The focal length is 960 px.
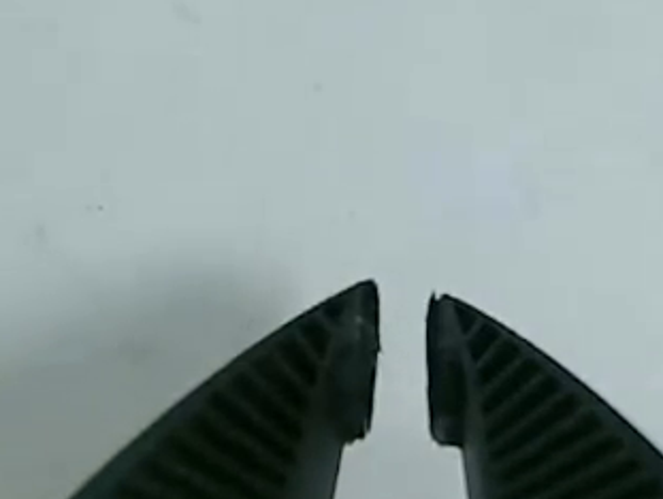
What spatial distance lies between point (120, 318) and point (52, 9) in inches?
2.35

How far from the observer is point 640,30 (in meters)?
0.210

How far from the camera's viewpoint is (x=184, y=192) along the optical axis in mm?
189

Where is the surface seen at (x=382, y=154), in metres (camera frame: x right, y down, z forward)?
(0.010, -0.019, 0.194)

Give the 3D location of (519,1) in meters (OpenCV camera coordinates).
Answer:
(0.041, -0.054, 0.205)

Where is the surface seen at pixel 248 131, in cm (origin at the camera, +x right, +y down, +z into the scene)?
(-1.6, -2.3, 19.2)

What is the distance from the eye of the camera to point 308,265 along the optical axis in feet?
0.625

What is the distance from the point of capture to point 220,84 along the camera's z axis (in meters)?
0.192

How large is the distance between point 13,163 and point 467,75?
0.090 metres

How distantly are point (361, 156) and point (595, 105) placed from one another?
54mm

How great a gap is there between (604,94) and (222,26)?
82mm

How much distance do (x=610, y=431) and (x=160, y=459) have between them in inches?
1.87

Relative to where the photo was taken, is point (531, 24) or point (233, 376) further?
point (531, 24)

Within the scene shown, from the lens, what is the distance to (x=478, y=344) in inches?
4.90

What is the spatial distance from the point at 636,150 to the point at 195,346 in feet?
0.332

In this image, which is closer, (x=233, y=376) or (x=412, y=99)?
(x=233, y=376)

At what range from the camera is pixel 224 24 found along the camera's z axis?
19.3cm

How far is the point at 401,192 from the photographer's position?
7.63 inches

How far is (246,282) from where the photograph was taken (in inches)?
7.43

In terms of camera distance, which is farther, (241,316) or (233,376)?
(241,316)

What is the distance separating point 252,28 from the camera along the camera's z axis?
19.4 cm
